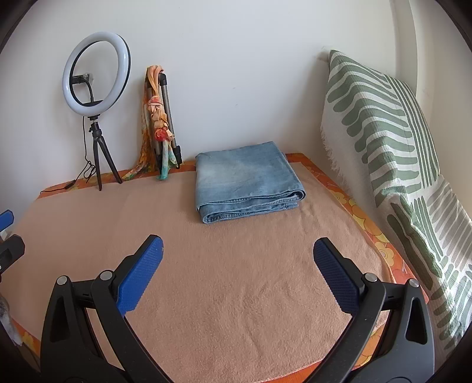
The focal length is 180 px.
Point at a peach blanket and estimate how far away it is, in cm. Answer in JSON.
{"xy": [236, 283], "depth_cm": 25.4}
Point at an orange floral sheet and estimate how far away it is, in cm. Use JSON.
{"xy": [354, 212], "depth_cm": 38.5}
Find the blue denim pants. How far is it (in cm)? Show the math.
Position in the image: (248, 183)
Opposite edges: (195, 190), (294, 172)
Span in the image = √((294 - 195)² + (190 - 172)²) = 101 px
Actual span ≈ 24.7 cm
Depth = focal length × actual span / span in the image = 180 × 24.7 / 101 = 44.0 cm
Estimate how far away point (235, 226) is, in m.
0.36
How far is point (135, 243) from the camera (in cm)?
30.8
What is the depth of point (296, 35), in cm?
42.3
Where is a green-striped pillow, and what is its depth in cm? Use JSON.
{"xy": [383, 133], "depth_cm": 37.1}
